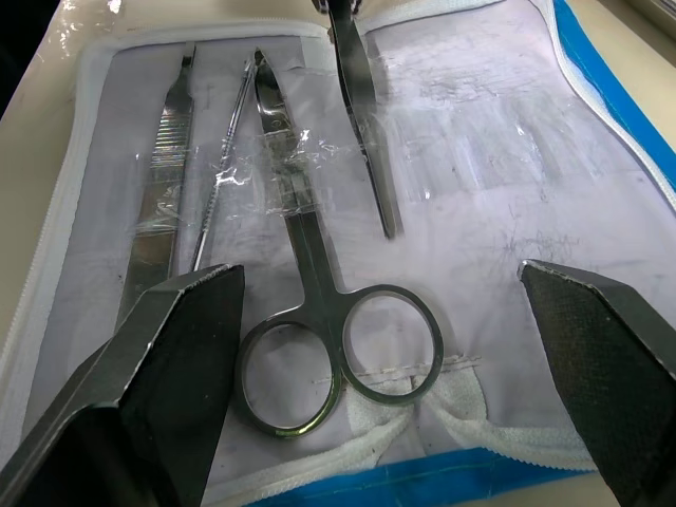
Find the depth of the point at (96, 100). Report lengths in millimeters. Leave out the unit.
146
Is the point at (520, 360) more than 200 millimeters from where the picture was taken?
no
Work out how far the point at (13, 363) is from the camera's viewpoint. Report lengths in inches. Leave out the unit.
3.9
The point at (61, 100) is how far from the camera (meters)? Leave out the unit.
0.155
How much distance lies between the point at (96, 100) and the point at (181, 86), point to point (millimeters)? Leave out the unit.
30
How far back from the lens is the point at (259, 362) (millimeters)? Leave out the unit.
94
